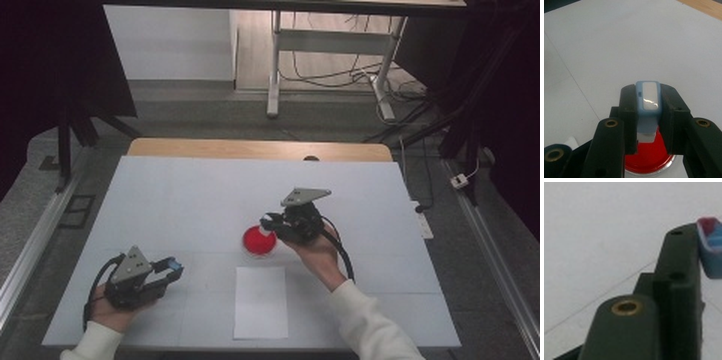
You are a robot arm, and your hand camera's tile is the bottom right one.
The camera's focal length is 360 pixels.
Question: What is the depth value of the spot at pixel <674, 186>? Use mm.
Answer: about 228 mm

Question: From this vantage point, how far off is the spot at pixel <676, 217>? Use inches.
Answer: about 8.3 in

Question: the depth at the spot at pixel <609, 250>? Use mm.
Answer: about 204 mm

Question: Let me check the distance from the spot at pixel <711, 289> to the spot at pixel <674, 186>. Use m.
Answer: about 0.082 m

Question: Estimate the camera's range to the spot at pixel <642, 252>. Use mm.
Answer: about 199 mm

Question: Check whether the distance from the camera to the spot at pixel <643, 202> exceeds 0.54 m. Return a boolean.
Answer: false

